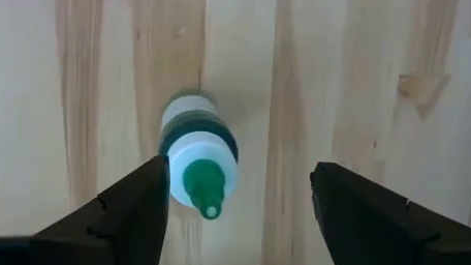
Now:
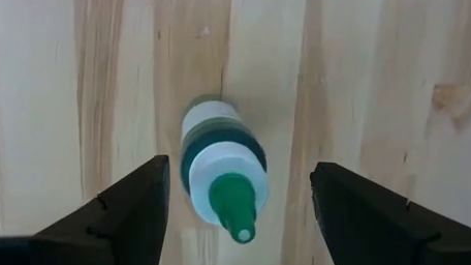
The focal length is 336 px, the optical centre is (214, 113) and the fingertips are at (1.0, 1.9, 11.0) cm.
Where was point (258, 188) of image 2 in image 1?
[228, 173]
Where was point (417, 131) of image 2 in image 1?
[385, 119]
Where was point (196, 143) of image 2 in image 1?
[173, 133]
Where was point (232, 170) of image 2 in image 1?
[205, 156]
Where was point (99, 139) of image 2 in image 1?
[84, 136]
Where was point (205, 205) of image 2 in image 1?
[179, 188]
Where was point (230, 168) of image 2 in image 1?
[202, 155]
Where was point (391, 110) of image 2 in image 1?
[360, 100]
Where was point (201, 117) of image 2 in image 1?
[179, 110]
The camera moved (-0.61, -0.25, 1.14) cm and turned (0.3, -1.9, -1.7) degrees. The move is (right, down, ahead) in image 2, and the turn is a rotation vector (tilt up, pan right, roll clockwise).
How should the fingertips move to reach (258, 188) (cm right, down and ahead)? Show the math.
In image 1: (228, 173)
Lens distortion: small
Corrected for the turn = (228, 173) rotated by (-0.3, 1.9, 1.7) degrees = (237, 175)
Shift in x = 237 - 258 = -21 px
Pixels from centre = 237 - 214 = 23 px
Depth = (focal length * move right - pixels from centre * move ahead) / shift = (336 * (-0.61) - 23 * 1.14) / (-21) = (-204.96 - 26.22) / (-21) = -231.18 / (-21) = 11.0 cm
Right of the camera = (x - centre x) * depth / focal length = (258 - 214) * 11.0 / 336 = 1.4 cm
Down from the camera = (y - centre y) * depth / focal length = (188 - 113) * 11.0 / 336 = 2.5 cm
From the fingertips = (right, down, depth) - fingertips = (1.4, 2.5, 11.0) - (1.0, 1.9, 11.0) = (0.4, 0.6, 0.0) cm
Between the fingers? yes
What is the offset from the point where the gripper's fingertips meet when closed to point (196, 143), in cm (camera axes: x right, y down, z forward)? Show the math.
In image 1: (173, 133)
Lens distortion: small, but the point shifts too little to triangulate reliably
Estimated depth ~ 12.8 cm
Right of the camera = (x - centre x) * depth / focal length = (196 - 214) * 12.8 / 336 = -0.7 cm
Down from the camera = (y - centre y) * depth / focal length = (143 - 113) * 12.8 / 336 = 1.1 cm
From the fingertips = (right, down, depth) - fingertips = (-0.7, 1.1, 12.8) - (1.0, 1.9, 11.0) = (-1.7, -0.8, 1.8) cm
Between the fingers? no
